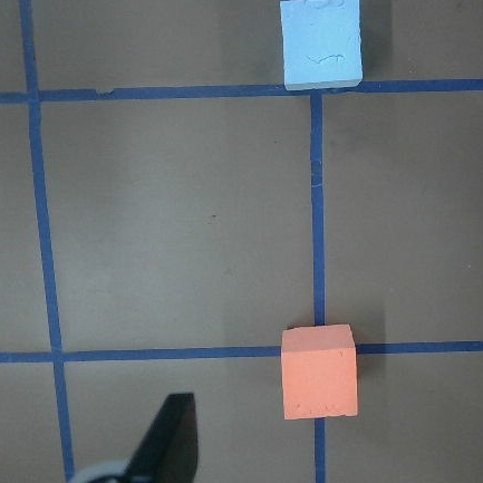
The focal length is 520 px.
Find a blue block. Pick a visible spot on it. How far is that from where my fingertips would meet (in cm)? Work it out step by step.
Where the fingertips would meet: pixel (350, 402), depth ≈ 16.0 cm
Blue block: pixel (321, 28), depth ≈ 38.3 cm
Forward = object depth - fingertip depth = 38.3 - 16.0 = 22.3 cm
Right of the fingertips ≈ -0.5 cm
Down from the fingertips ≈ -19.6 cm
Straight-line distance = √(forward² + right² + down²) = √(22.3² + (-0.5)² + (-19.6)²) = 29.7 cm
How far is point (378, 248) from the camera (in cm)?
46.8
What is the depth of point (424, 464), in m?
0.501
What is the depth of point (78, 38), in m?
0.439
